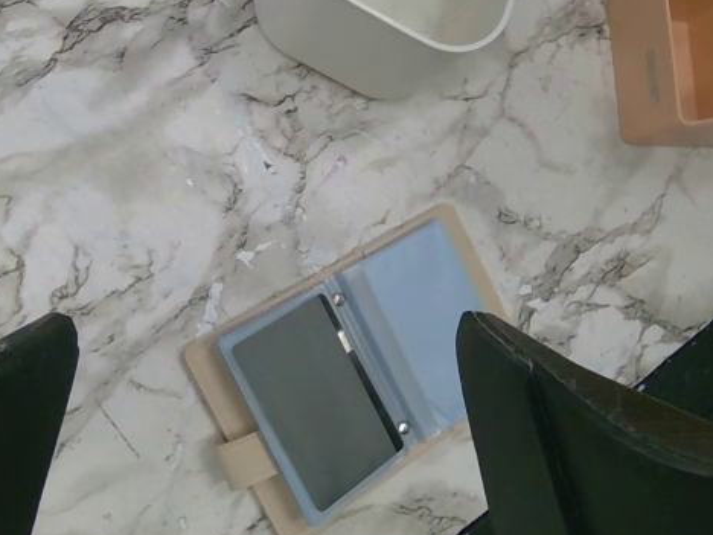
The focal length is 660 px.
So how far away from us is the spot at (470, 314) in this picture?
~5.8 in

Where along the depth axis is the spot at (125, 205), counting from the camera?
~11.5 in

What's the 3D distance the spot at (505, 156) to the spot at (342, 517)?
~8.2 in

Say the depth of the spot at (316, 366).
~12.1 in

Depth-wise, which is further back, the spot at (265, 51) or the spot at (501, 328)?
the spot at (265, 51)

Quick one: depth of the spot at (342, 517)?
~12.6 in

